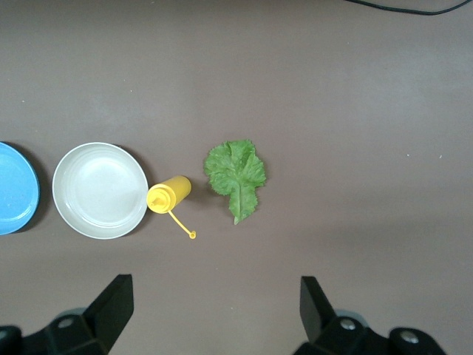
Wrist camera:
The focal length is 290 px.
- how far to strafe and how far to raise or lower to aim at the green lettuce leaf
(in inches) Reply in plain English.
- Just 0.2 in to the right and 1.2 in up.
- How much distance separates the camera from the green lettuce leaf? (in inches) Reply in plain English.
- Roughly 22.3 in.
